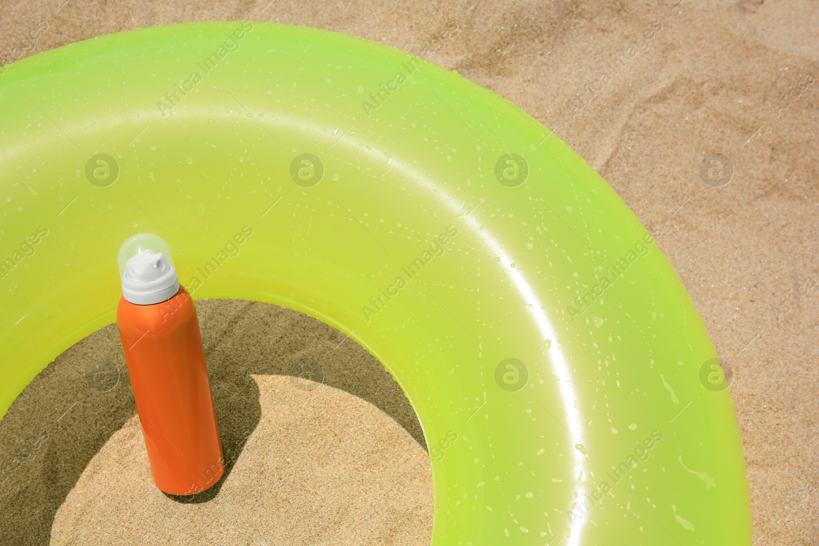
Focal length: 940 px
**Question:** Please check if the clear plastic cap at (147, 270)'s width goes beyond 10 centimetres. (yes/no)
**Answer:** No.

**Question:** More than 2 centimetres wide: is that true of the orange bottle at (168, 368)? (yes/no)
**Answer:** Yes.

